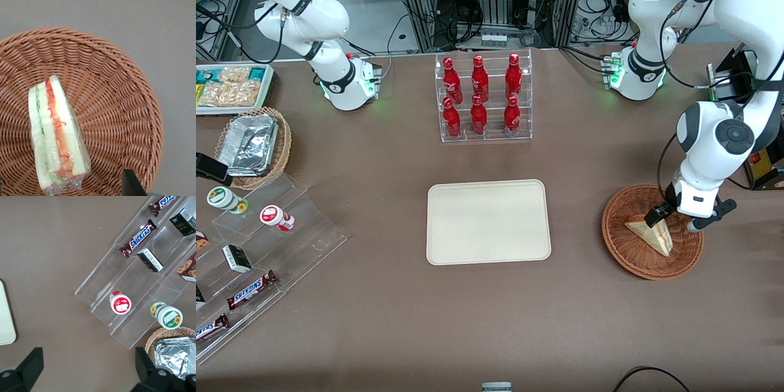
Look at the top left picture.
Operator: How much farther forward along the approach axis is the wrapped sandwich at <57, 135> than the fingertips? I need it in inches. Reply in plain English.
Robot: Depth-wise, along the approach, the wrapped sandwich at <57, 135> lies in front of the fingers by 2.5 in.
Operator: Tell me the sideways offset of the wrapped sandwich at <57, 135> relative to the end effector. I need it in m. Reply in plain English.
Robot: To be in line with the wrapped sandwich at <57, 135>, the fingertips should slide 0.010 m to the left.
